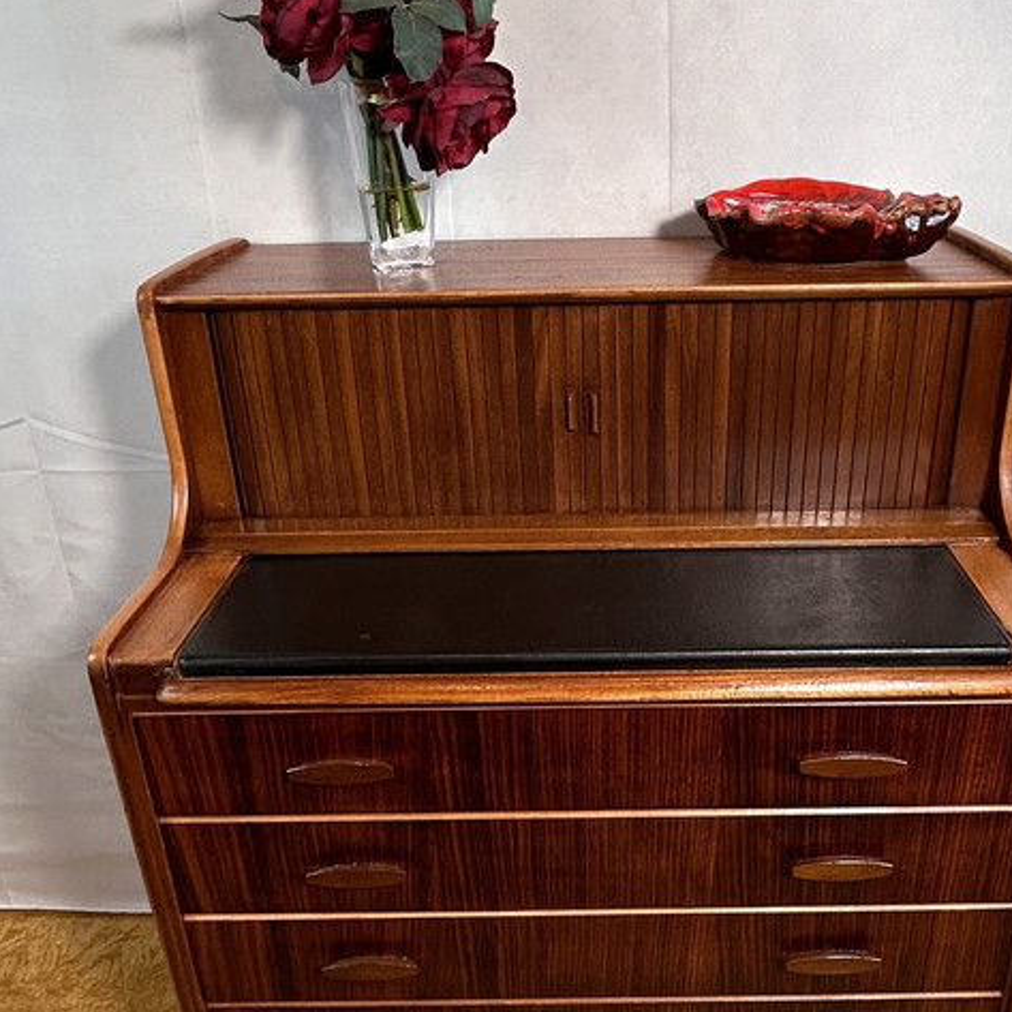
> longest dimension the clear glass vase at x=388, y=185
approx. 0.6 ft
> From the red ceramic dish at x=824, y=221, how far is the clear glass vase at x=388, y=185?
approx. 1.4 ft
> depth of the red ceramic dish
approx. 4.1 ft
